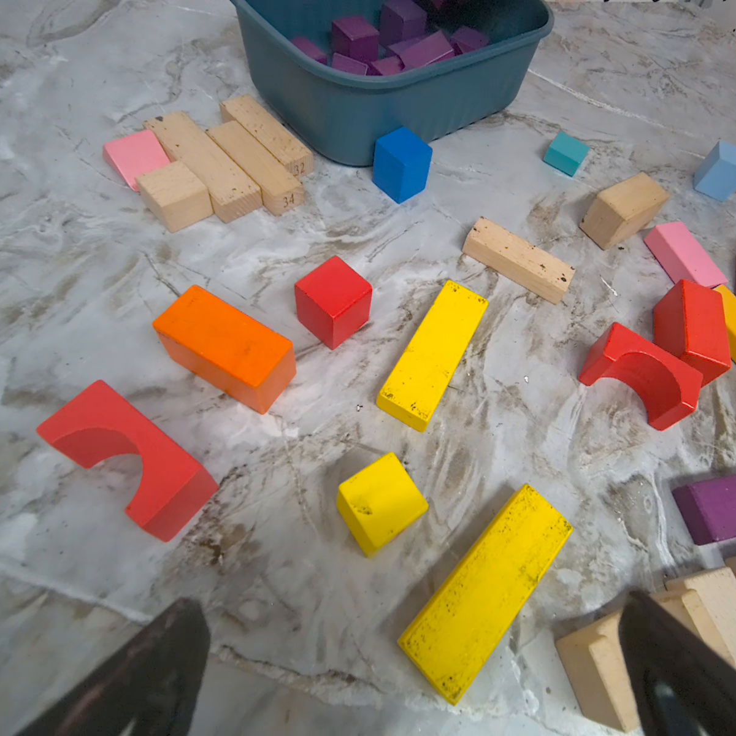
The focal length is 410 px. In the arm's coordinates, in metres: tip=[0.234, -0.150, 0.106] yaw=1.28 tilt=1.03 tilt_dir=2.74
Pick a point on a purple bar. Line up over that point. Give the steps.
Purple bar: pixel (735, 506)
Spot straight below the gripper: (373, 630)
Gap right in the picture ≈ 0.185 m
Gap up in the picture ≈ 0.052 m
Picture right, in the arm's axes = (cos(yaw), sin(yaw)) = (cos(1.28), sin(1.28)) = (0.287, 0.958)
Picture up, in the arm's axes = (-sin(yaw), cos(yaw)) = (-0.958, 0.287)
Move = gap right × picture right + gap up × picture up = 0.185 × (0.287, 0.958) + 0.052 × (-0.958, 0.287) = (0.003, 0.192) m
New position = tip + move = (0.234, -0.150) + (0.003, 0.192) = (0.237, 0.042) m
Distance to move = √(0.003² + 0.192²) = 0.192 m
Already lined up (within 0.02 m)? 0.192 ≥ 0.02, so no
